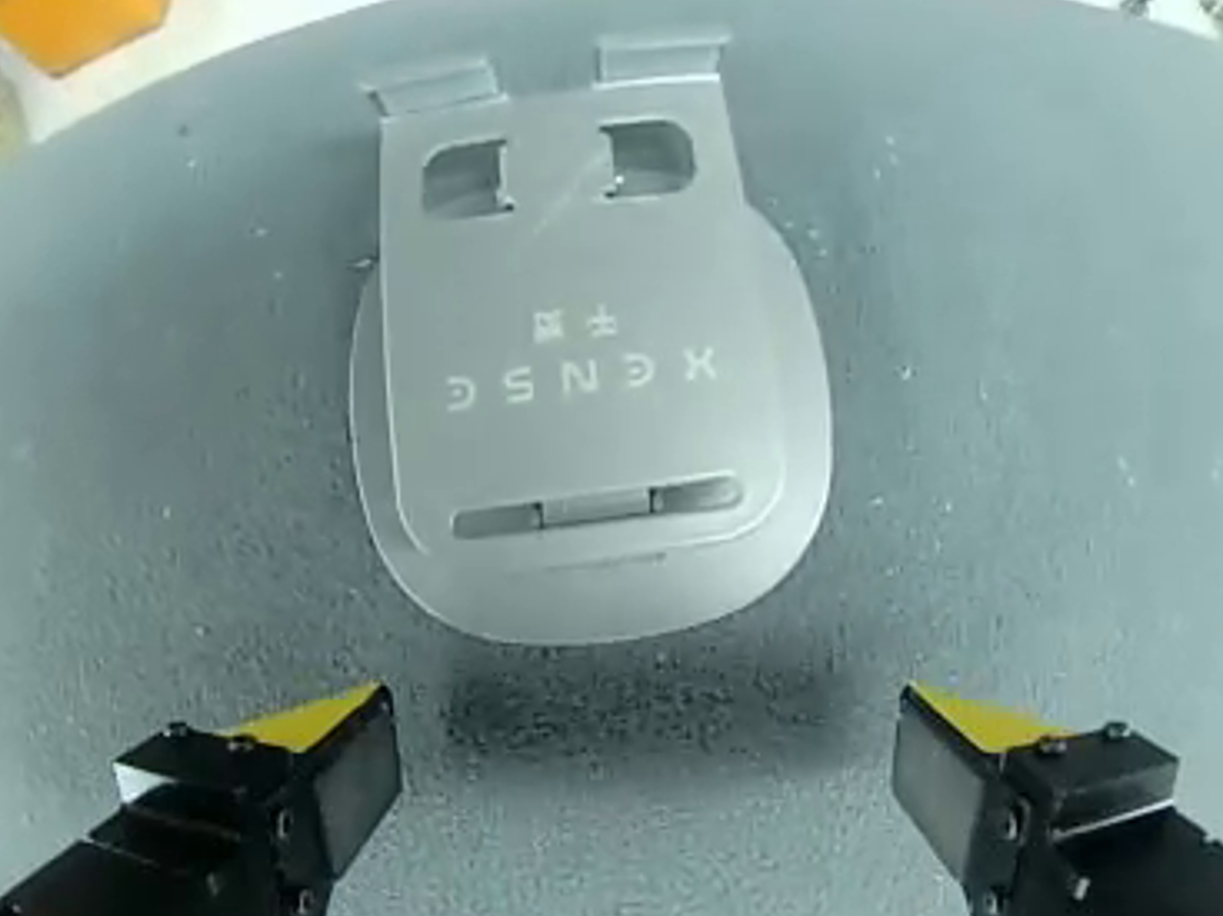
The grey phone stand sits 10.4 cm from the camera.
A grasp on the grey phone stand requires a jaw opening of about 8.6 cm.
